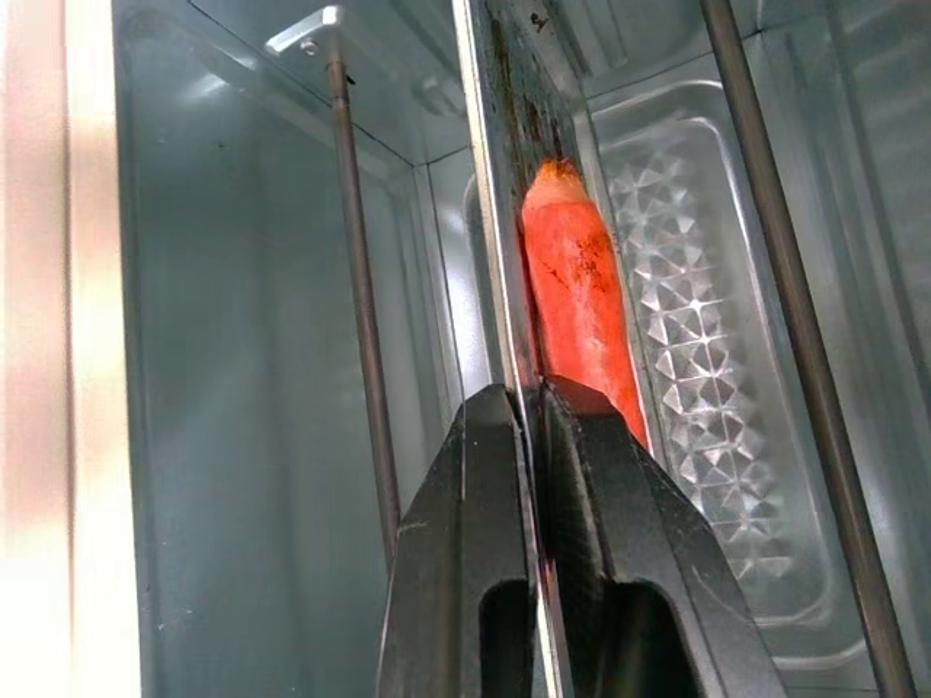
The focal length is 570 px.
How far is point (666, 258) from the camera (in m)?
0.30
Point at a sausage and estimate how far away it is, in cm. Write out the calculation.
Pixel: (579, 298)
Endpoints: (537, 314), (621, 299)
Apparent size = √((621 − 537)² + (314 − 299)²) = 85 px
Actual size ≈ 1.5 cm
Distance from the camera = focal length × actual size ÷ apparent size = 570 × 1.5 ÷ 85 = 10.1 cm
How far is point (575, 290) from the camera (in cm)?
10.2
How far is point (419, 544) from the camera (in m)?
0.06
